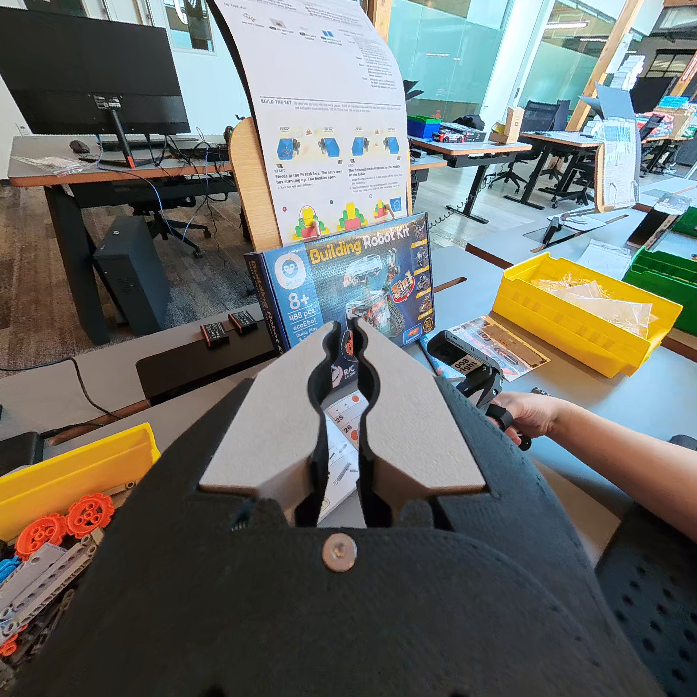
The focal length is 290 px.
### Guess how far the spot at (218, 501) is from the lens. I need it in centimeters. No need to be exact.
6 cm

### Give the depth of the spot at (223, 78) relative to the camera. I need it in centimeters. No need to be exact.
343 cm

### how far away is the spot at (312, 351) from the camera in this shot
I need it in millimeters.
109 mm

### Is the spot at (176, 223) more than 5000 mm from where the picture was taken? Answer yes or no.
no

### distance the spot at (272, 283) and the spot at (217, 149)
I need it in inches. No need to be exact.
56 in

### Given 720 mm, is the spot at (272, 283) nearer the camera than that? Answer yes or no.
yes

